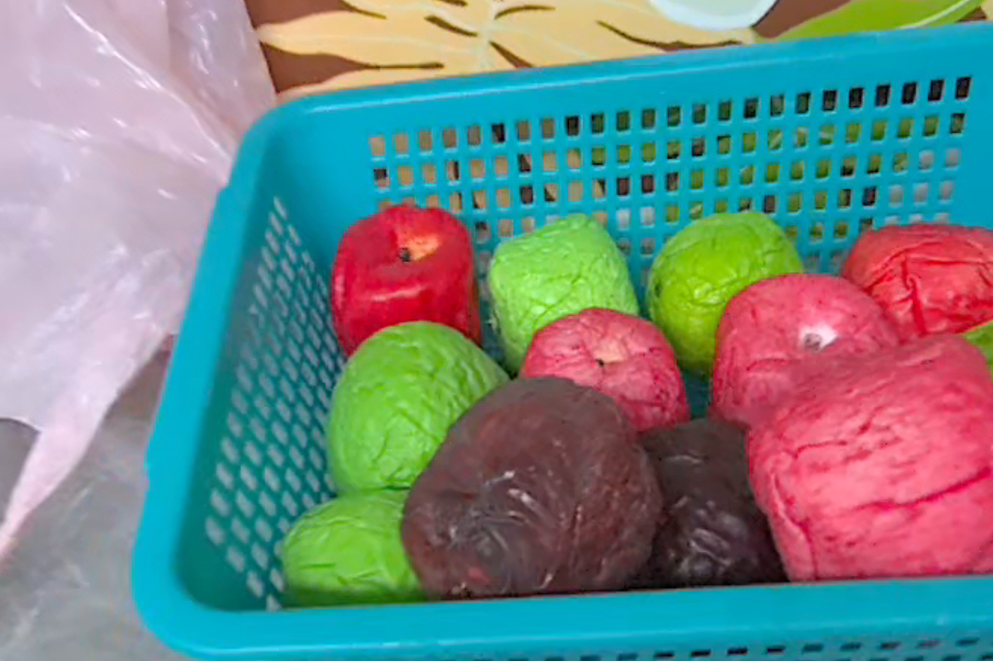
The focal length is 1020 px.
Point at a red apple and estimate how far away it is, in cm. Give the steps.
Location: (409, 250)
Endpoints: (332, 283), (474, 270)
Span in the image = √((474 − 332)² + (283 − 270)²) = 143 px
Real span ≈ 5.8 cm
Distance from the camera = focal length × real span ÷ span in the image = 1020 × 5.8 ÷ 143 = 41.4 cm
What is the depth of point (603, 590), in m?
0.287
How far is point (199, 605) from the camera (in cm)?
27.5
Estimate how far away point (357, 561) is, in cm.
32.3
